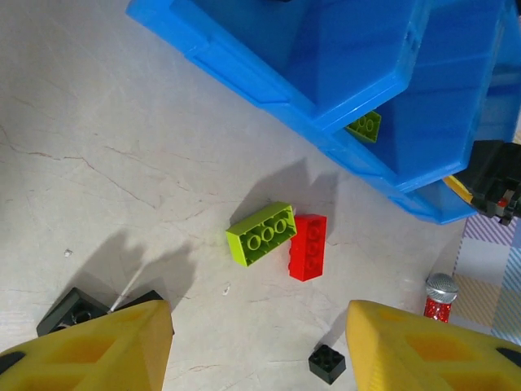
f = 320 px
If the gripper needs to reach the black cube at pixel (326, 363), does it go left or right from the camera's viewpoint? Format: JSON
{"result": "right"}
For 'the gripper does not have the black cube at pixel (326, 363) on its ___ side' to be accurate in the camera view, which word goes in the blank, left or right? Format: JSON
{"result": "left"}
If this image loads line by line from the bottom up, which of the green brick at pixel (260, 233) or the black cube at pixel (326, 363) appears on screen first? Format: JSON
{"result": "the black cube"}
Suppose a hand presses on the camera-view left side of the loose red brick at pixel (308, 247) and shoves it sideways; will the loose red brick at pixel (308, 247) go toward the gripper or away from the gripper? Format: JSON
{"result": "away from the gripper"}
